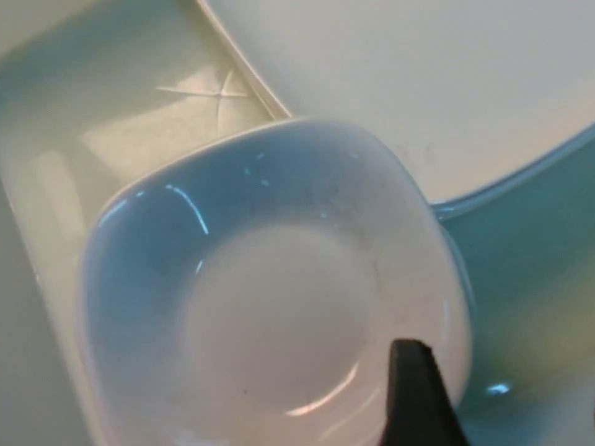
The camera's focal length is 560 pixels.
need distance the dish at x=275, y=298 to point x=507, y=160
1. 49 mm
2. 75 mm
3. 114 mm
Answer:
3
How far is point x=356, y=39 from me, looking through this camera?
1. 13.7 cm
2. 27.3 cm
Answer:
2
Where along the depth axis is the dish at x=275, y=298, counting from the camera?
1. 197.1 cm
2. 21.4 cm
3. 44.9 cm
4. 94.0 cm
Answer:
2
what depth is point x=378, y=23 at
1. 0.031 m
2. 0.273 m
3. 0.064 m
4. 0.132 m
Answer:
2
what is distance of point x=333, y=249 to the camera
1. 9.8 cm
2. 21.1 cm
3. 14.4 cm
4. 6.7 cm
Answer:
2
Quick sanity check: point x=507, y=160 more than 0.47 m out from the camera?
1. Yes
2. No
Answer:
2
